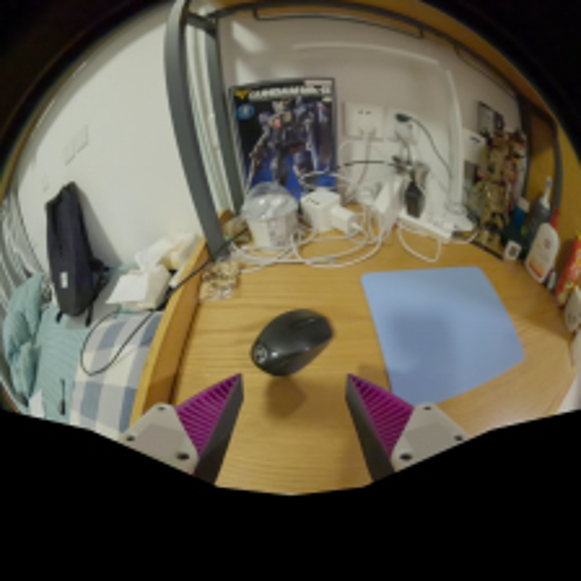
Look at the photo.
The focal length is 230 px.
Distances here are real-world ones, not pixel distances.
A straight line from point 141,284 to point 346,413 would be 48.6 cm long.
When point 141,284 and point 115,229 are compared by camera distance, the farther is point 115,229.
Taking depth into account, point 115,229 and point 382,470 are 89.3 cm apart.
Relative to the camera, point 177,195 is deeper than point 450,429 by 46.6 cm.
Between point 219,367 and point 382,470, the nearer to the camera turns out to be point 382,470.
